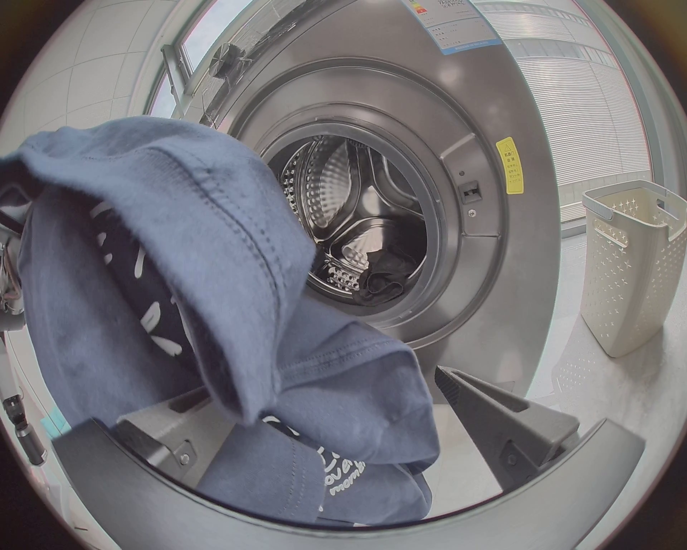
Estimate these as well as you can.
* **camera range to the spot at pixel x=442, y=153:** 15.0 centimeters
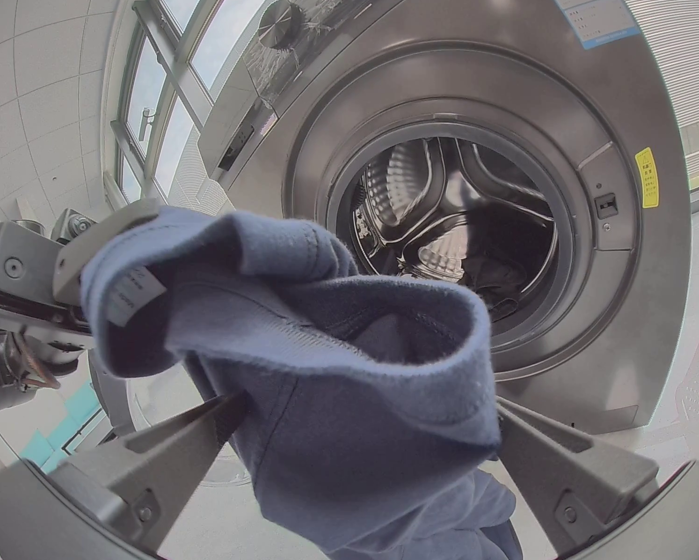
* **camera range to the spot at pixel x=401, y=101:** 20.0 centimeters
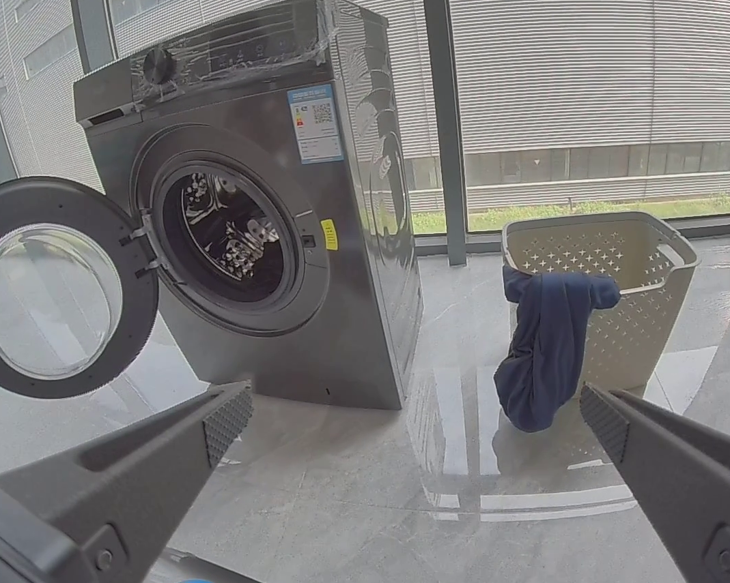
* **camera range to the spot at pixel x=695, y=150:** 90.8 centimeters
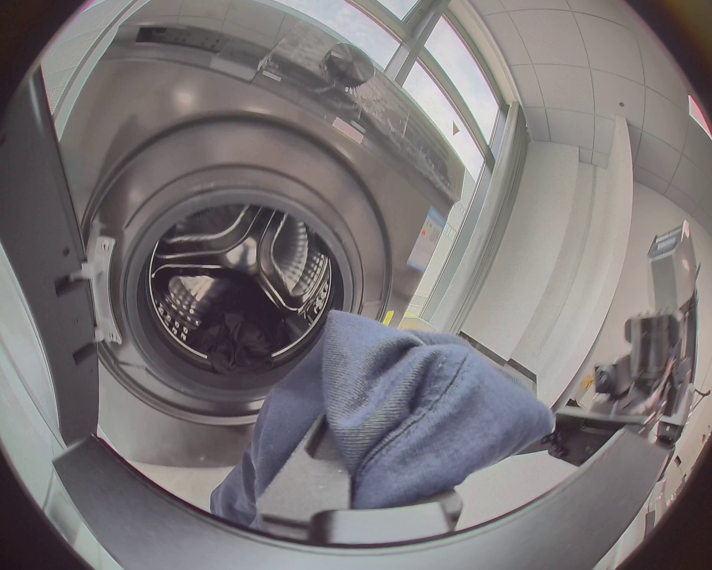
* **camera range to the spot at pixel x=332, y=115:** 16.8 centimeters
